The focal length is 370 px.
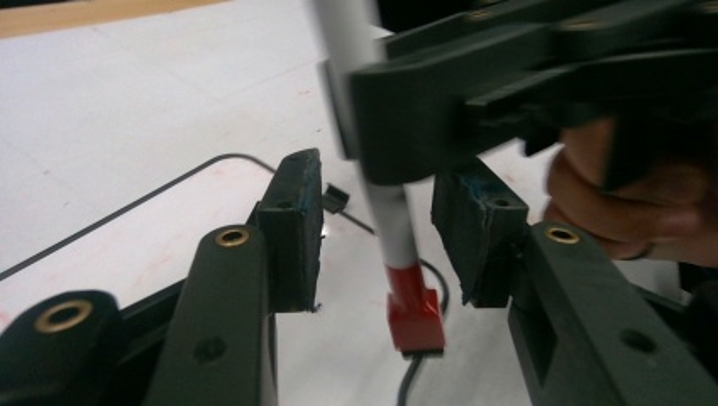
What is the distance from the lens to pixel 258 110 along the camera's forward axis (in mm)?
282

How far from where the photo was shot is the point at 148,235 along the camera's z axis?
0.590ft

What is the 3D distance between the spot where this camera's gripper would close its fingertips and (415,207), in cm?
13.8

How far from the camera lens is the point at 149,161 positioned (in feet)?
0.720

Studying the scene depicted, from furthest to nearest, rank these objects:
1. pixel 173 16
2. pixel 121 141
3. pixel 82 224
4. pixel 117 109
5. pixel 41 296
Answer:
pixel 173 16
pixel 117 109
pixel 121 141
pixel 82 224
pixel 41 296

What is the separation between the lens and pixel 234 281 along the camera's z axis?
0.208 ft

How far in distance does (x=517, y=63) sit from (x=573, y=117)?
0.017 m

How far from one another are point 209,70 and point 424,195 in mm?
210

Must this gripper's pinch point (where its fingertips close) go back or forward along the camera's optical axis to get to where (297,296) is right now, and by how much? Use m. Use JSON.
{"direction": "back", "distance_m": 0.024}

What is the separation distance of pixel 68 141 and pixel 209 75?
12.1cm

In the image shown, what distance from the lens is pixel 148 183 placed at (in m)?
0.207

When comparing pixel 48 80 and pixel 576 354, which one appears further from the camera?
pixel 48 80

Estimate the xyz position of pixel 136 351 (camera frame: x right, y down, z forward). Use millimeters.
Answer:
(-38, 25, 63)

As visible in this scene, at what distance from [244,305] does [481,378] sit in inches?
5.80

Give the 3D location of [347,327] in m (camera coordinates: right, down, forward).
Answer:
(-0.005, 0.057, 0.168)

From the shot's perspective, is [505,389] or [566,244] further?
[505,389]

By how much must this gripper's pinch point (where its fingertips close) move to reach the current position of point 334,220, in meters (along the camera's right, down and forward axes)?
(-0.019, 0.015, 0.105)

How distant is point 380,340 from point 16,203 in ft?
0.621

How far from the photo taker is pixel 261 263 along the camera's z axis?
0.068 meters

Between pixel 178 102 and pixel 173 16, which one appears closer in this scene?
pixel 178 102

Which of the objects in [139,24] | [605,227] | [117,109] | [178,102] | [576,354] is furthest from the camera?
[139,24]

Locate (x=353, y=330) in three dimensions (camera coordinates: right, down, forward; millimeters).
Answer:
(-3, 58, 167)

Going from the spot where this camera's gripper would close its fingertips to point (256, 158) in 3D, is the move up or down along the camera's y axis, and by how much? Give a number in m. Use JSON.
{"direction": "up", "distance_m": 0.025}

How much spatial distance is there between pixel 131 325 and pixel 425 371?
5.23 inches

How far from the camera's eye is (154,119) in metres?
0.248

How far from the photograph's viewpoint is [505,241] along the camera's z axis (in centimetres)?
8.1

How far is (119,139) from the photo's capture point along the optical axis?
0.744ft
